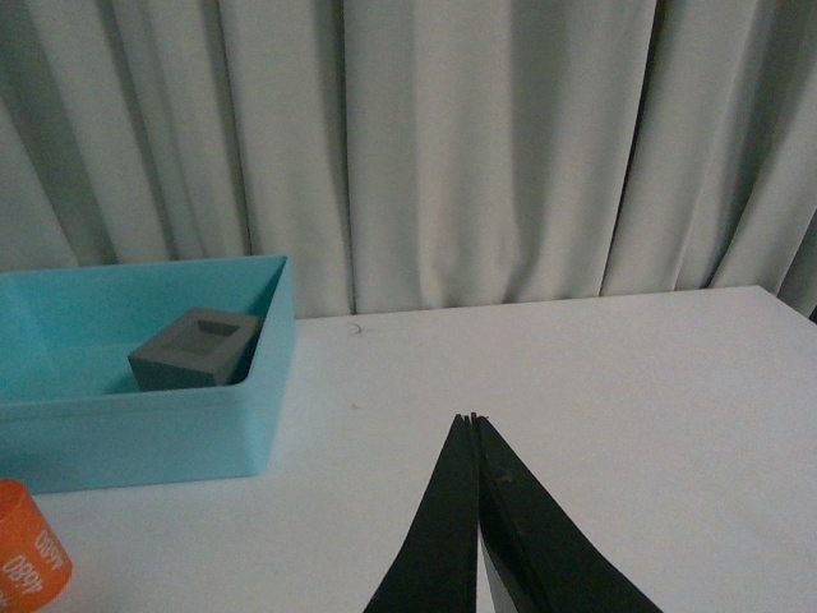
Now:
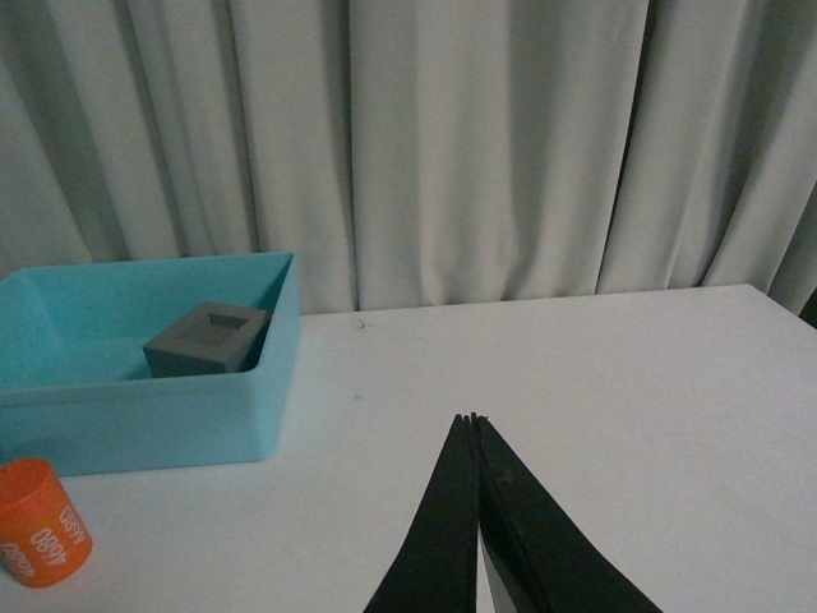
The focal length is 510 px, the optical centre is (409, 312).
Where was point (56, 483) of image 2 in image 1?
[32, 505]
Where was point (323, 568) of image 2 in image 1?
[317, 594]
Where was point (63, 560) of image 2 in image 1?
[38, 587]
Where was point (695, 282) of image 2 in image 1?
[702, 284]
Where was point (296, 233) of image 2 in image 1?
[290, 235]
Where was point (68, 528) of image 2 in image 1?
[44, 553]
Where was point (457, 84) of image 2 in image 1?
[457, 80]
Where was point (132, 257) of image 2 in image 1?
[119, 260]
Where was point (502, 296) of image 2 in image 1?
[503, 299]
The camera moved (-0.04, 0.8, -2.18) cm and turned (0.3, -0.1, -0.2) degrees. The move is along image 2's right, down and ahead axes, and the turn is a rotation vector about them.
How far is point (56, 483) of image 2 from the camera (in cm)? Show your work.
Match in image 1: (32, 505)
Lens distortion: small
Without the rotation = (32, 505) rotated by (-0.3, 0.1, 0.2) degrees = (32, 506)
Shift in x = 32 - 56 = -24 px
Pixels from centre = 32 - 409 = -377 px
Depth = (focal length × move right - pixels from centre × move ahead) / shift = (510 × (-0.04) - (-377) × (-2.18)) / (-24) = (-20.4 - 821.86) / (-24) = -842.26 / (-24) = 35.1 cm
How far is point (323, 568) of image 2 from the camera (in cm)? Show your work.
Match in image 1: (317, 594)
Lens distortion: small
Without the rotation = (317, 594) rotated by (-0.3, 0.1, 0.2) degrees = (317, 597)
Shift in y = 597 - 568 = 29 px
Pixels from centre = 597 - 312 = 285 px
Depth = (focal length × move down - pixels from centre × move ahead) / shift = (510 × 0.8 - 285 × (-2.18)) / 29 = (408 - (-621.3)) / 29 = 1029.3 / 29 = 35.5 cm
